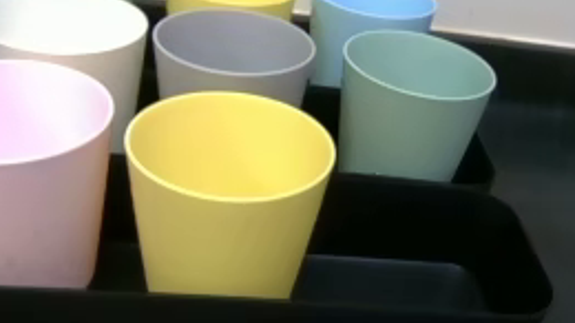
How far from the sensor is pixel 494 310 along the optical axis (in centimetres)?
31.8

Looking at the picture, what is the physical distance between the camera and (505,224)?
1.051 feet

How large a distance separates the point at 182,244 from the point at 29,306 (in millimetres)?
59

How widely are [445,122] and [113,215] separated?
155 mm

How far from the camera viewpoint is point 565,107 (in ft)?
1.687

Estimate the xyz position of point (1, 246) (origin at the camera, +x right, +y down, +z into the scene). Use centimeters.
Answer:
(-10.1, 3.0, 25.9)

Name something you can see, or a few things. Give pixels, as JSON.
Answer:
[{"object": "yellow cup", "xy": [228, 193]}]

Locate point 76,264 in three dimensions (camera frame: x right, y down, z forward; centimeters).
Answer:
(-8.1, 4.0, 28.2)

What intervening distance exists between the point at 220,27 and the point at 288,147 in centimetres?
10.2

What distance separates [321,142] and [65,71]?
0.105 m

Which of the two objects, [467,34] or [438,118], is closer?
[438,118]

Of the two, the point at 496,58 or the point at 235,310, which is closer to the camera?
the point at 235,310

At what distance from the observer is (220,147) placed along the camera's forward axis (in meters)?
0.295

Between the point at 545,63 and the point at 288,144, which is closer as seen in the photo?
the point at 288,144

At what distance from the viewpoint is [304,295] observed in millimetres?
320

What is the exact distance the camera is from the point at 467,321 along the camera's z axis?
26.9 cm

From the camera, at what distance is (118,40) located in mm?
360

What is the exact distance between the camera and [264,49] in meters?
0.366
